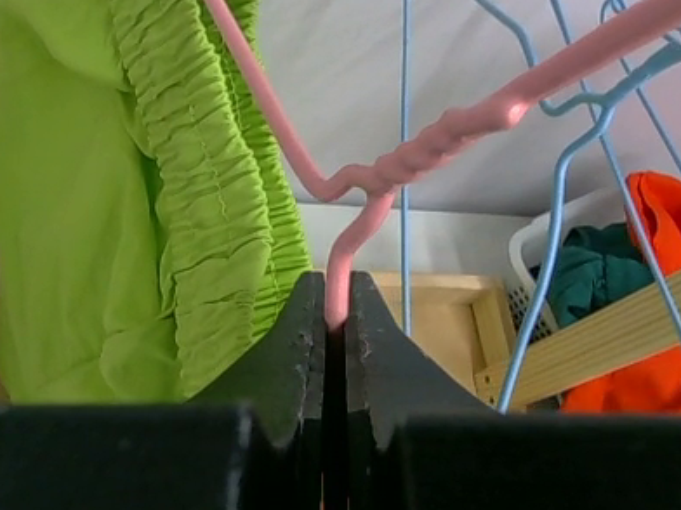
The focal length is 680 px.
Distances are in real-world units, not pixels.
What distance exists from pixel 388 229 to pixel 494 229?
0.498 feet

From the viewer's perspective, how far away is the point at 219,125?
194mm

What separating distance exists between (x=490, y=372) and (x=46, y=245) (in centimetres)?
54.0

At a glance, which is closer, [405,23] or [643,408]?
[405,23]

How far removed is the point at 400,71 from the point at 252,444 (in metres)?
0.569

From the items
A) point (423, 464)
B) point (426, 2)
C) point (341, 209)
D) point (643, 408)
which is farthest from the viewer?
point (341, 209)

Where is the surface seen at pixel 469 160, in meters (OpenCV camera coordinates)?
(0.143, -0.107, 0.738)

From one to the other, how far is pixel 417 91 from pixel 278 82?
13.0 centimetres

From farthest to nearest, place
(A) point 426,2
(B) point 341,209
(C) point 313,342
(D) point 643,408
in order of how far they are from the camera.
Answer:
(B) point 341,209
(D) point 643,408
(A) point 426,2
(C) point 313,342

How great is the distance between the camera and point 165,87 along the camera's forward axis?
0.197 m

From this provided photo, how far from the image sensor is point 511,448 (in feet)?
0.108

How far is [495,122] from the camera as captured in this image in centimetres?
9.3

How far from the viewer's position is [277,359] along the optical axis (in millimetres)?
94

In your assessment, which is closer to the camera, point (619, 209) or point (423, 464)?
point (423, 464)

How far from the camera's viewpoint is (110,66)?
208 mm

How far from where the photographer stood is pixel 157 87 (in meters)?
0.198

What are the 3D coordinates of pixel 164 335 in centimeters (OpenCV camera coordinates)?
(-6.0, 2.7, 23.4)

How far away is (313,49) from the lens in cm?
53.6

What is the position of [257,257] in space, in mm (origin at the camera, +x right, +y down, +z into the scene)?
(-24, 0, 196)

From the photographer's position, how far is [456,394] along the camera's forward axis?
0.269 feet

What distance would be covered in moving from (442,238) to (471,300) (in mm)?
91

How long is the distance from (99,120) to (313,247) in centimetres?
51.8

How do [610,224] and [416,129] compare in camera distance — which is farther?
[610,224]
